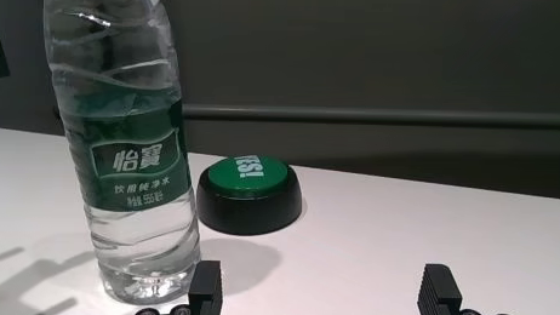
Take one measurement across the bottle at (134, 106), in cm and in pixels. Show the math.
Actual size ≈ 5.6 cm
Edge pixels: (63, 121), (179, 97)
Apparent size = √((179 − 63)² + (121 − 97)²) = 118 px
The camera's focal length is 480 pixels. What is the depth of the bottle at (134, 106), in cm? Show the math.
Depth = focal length × actual size / apparent size = 480 × 5.6 / 118 = 22.8 cm
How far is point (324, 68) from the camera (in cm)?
84.9
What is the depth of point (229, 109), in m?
0.71
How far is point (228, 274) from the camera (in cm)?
31.4
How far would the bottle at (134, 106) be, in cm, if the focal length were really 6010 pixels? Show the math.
Depth = focal length × actual size / apparent size = 6010 × 5.6 / 118 = 285.2 cm
